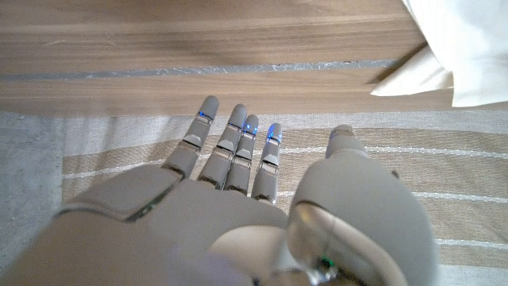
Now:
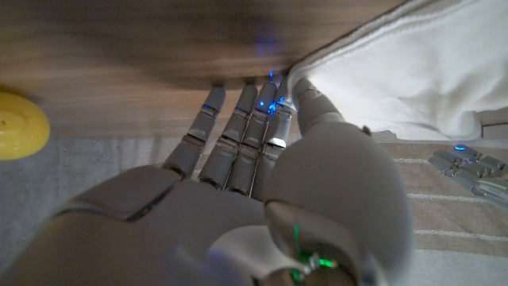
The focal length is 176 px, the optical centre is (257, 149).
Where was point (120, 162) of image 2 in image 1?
[63, 148]
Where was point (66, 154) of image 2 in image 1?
out of view
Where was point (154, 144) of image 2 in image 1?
[109, 126]
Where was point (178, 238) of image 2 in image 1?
on the gripper
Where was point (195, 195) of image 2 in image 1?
on the gripper
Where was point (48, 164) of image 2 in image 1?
out of view
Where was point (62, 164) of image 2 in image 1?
out of view
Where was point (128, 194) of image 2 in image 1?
on the gripper
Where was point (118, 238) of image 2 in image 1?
on the gripper
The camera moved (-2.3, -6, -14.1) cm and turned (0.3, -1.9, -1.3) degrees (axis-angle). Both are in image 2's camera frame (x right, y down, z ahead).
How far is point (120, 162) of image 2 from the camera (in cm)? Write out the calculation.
Same point in image 1: (63, 148)
Lens distortion: small
Corrected for the turn = (63, 148) rotated by (-0.3, 1.9, 1.3) degrees = (76, 145)
Disparity in x = 76 - 120 = -44 px
Pixels from centre = 76 - 257 = -181 px
Depth = (focal length · move right - pixels from centre · move ahead) / disparity = (176 · (-2.3) - (-181) · (-14.1)) / (-44) = (-404.8 - 2552.1) / (-44) = -2956.9 / (-44) = 67.2 cm
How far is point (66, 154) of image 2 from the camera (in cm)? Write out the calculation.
Same point in image 1: out of view, so can't triangulate
Estimated depth ≈ 52.5 cm
